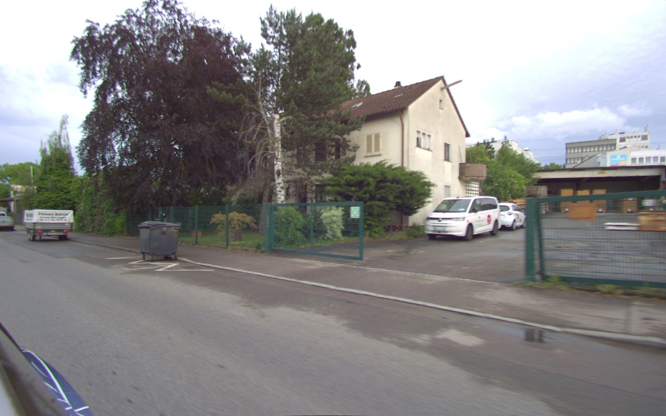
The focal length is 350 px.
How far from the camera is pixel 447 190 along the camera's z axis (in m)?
23.0

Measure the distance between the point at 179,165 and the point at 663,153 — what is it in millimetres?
94561

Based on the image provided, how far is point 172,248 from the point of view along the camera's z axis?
11.6m

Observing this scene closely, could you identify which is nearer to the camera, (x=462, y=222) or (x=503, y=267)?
(x=503, y=267)

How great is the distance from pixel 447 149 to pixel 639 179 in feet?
112

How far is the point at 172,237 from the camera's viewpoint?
11.7 meters

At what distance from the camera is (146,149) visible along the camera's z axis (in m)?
17.3

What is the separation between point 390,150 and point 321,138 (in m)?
4.67

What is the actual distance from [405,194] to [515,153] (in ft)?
95.9

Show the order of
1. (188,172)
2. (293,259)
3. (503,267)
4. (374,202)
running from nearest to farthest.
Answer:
(503,267)
(293,259)
(374,202)
(188,172)

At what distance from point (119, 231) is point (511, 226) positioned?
2339 centimetres

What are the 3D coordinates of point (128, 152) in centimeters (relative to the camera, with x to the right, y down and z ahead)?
(-1006, -265, 1742)

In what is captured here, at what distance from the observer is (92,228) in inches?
986

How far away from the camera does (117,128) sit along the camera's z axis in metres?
19.1

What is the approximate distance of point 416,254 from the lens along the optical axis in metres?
11.2

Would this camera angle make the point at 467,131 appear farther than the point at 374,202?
Yes

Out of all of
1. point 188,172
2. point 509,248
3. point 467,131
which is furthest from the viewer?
point 467,131

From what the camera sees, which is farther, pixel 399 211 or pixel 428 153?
pixel 428 153

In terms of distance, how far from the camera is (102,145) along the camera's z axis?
1657cm

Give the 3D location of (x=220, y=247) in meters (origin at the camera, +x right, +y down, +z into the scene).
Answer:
(-4.37, 1.60, 14.12)

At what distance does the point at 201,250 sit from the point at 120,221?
10.9 metres

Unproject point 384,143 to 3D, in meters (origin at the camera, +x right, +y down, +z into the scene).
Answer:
(3.22, -3.52, 19.82)

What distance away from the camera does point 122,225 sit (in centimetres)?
2112
